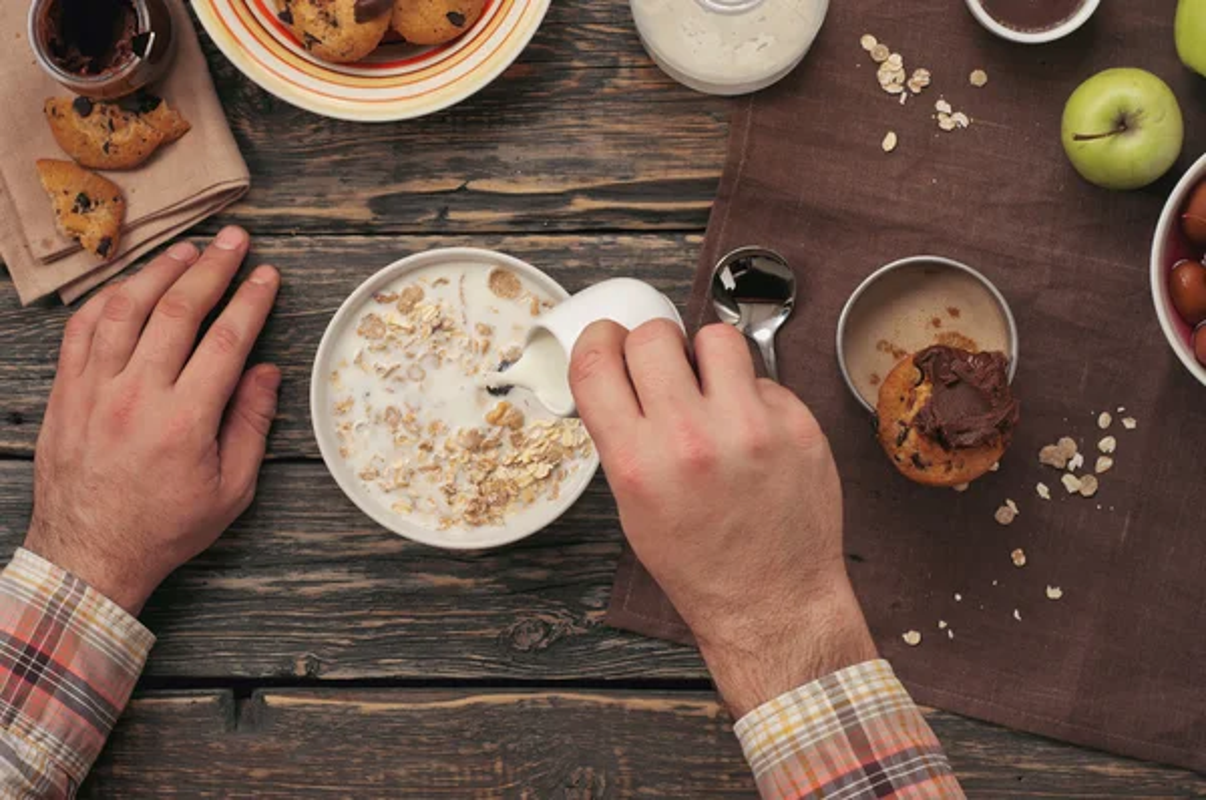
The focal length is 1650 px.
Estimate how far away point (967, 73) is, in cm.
90.0
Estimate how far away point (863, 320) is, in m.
0.890
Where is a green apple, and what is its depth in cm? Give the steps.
Pixel: (1122, 129)
Edge pixels: (1072, 161), (1174, 95)
Apparent span = sqrt((1174 - 1072)**2 + (161 - 95)**2) = 121 px
True span ~ 6.4 cm
Depth = focal length * true span / apparent span = 1650 * 6.4 / 121 = 87.3 cm
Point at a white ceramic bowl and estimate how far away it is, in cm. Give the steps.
Pixel: (330, 437)
Edge pixels: (378, 272), (475, 549)
Apparent span = sqrt((475 - 378)**2 + (549 - 272)**2) = 293 px
True span ~ 15.8 cm
Depth = focal length * true span / apparent span = 1650 * 15.8 / 293 = 89.0 cm
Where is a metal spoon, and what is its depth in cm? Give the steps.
Pixel: (754, 296)
Edge pixels: (742, 248), (776, 380)
Apparent span = sqrt((776 - 742)**2 + (380 - 248)**2) = 136 px
True span ~ 7.4 cm
Depth = focal length * true span / apparent span = 1650 * 7.4 / 136 = 89.8 cm
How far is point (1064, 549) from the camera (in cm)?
89.8
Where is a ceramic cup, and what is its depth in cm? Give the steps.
Pixel: (595, 308)
Edge pixels: (537, 394), (650, 286)
Apparent span = sqrt((650 - 537)**2 + (394 - 286)**2) = 156 px
True span ~ 7.4 cm
Depth = focal length * true span / apparent span = 1650 * 7.4 / 156 = 78.3 cm
